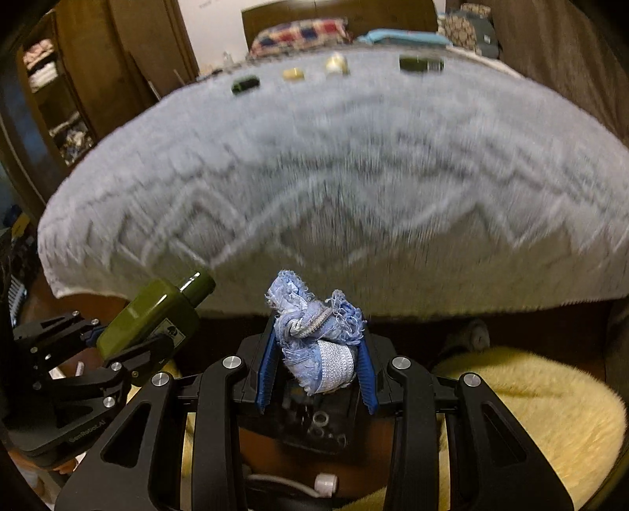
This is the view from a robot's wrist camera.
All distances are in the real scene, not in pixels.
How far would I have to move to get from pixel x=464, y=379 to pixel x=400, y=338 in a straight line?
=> about 49.9 centimetres
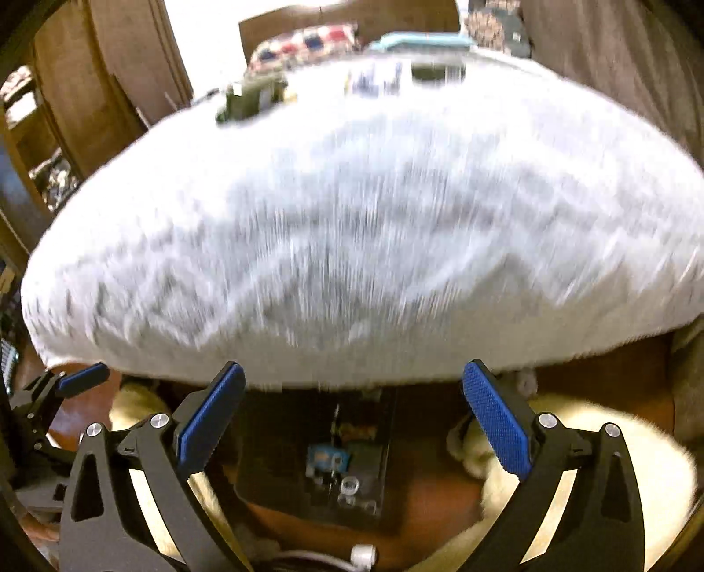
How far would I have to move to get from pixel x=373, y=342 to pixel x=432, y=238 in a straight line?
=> about 7.1 centimetres
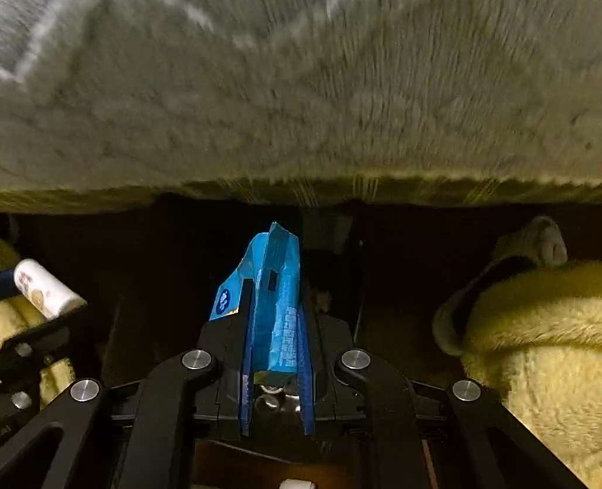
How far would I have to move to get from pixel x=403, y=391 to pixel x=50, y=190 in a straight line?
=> about 23.7 centimetres
